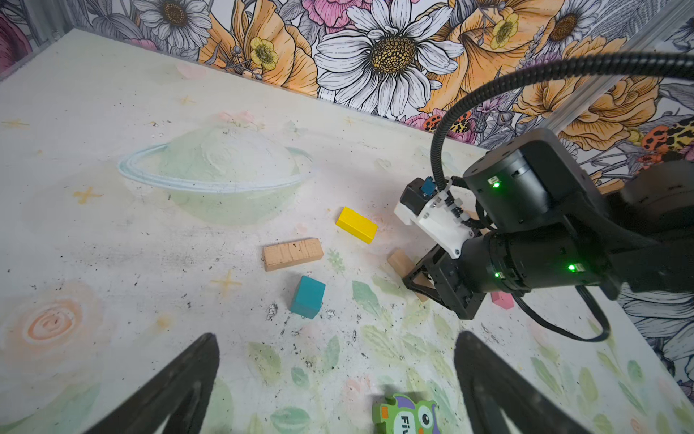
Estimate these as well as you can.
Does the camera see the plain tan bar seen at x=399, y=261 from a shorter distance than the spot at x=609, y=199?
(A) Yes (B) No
B
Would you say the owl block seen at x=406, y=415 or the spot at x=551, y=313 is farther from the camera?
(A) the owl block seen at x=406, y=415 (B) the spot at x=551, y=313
B
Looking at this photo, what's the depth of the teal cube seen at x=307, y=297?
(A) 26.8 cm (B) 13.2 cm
A
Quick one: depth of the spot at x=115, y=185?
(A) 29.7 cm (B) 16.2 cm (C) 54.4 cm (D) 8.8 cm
A
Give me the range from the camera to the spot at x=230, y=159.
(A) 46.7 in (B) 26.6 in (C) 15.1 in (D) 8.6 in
C
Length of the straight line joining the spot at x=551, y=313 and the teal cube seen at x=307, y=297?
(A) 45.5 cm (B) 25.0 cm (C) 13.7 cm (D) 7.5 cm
A
